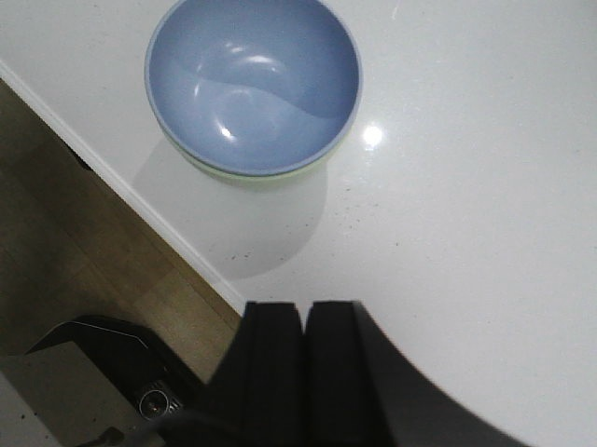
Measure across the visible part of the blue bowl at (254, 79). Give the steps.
Real size ~ 13.2 cm
Edges: (146, 88), (359, 88)
Apparent size = 359 - 146 = 213 px
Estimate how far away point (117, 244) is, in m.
1.078
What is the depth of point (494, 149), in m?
0.364
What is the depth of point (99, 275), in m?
1.049
